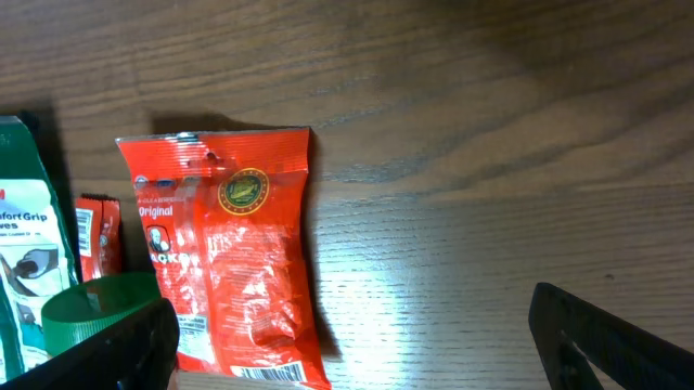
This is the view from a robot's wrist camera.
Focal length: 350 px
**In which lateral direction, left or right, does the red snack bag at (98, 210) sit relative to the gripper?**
Left.

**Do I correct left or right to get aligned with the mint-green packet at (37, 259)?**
Left.

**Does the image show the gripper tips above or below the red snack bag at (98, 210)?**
Below.

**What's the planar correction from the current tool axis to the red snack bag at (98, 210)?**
Left by 171 millimetres, then down by 40 millimetres.

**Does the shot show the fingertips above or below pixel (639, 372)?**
Above.

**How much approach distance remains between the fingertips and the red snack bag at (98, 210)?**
About 141 millimetres.

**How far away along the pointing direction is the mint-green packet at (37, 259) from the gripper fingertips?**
About 134 millimetres.

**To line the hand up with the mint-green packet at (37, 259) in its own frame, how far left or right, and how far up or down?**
Left by 220 millimetres, then down by 75 millimetres.

